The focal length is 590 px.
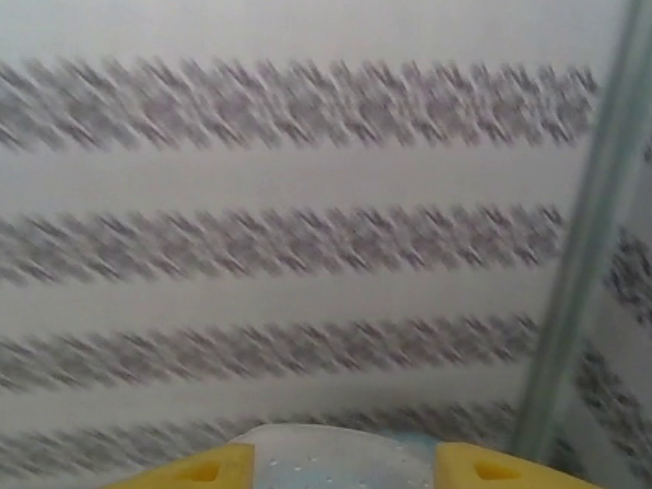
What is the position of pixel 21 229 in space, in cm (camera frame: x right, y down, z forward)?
(-27.1, -1.3, 53.3)

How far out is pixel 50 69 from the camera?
0.467 meters

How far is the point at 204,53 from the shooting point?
18.59 inches

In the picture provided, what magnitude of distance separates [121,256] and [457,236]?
1.057 ft

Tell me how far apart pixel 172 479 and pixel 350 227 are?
49.3 centimetres

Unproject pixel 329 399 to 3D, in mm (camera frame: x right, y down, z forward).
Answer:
(4, 178, 680)

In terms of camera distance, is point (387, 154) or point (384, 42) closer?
point (384, 42)

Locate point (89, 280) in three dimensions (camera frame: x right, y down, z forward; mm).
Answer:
(-224, 34, 568)

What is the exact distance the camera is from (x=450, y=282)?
612 millimetres

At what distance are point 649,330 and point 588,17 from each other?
0.274 metres

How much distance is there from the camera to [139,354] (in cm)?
61.8

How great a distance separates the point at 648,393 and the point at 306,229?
34.3cm

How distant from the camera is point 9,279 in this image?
55.8cm

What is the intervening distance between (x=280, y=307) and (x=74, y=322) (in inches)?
8.00

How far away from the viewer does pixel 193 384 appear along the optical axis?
2.124ft

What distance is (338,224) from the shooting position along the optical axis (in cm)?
56.4

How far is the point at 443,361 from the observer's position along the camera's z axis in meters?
0.669

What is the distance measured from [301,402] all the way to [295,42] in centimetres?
39.8

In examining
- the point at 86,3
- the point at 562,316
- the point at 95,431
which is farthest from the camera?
the point at 95,431

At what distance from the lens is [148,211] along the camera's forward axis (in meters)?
0.538

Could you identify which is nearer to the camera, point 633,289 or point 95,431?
point 633,289

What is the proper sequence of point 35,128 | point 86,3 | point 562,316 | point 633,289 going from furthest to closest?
point 562,316 > point 633,289 > point 35,128 > point 86,3

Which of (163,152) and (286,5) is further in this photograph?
(163,152)
